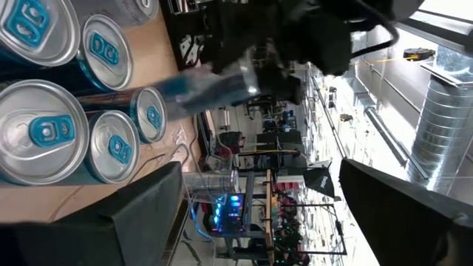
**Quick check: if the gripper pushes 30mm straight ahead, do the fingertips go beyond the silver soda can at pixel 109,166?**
no

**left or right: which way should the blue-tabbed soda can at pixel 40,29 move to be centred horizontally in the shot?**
right

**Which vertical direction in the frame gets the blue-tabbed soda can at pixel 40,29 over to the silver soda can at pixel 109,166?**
down

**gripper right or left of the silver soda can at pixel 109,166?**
right

